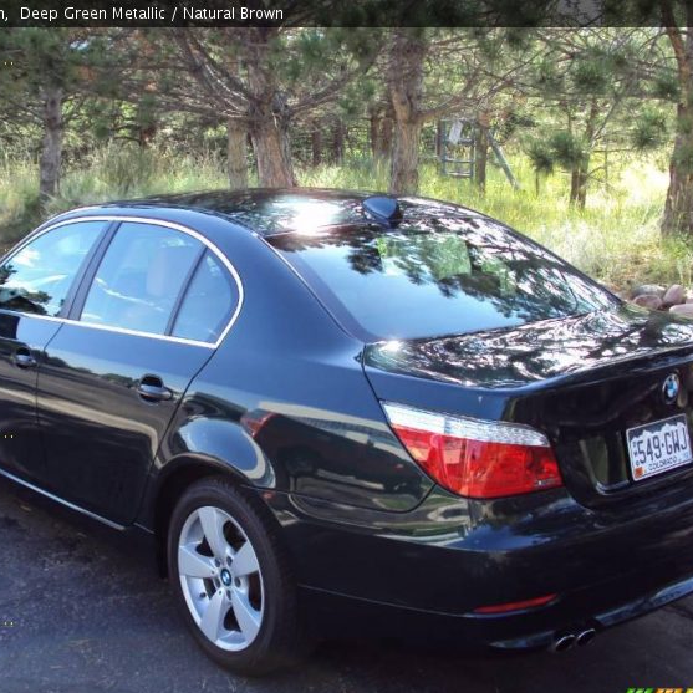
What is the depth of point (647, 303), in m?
8.430
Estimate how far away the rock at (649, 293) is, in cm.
885.9
